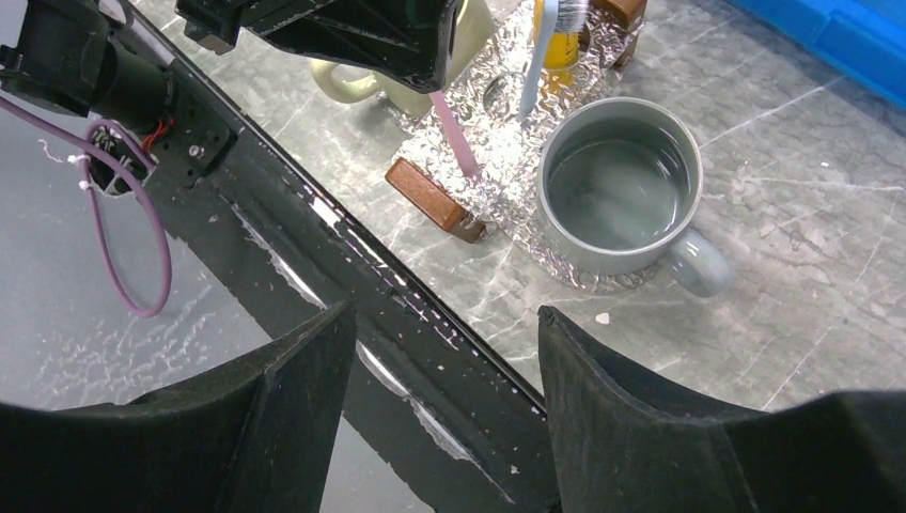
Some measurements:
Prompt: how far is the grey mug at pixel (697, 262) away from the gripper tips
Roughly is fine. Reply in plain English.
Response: 17 cm from the fingertips.

